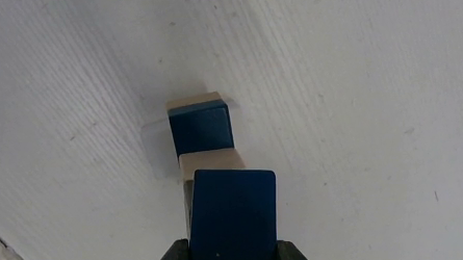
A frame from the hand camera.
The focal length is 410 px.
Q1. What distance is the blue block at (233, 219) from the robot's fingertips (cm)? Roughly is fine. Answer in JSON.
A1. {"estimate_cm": 1}

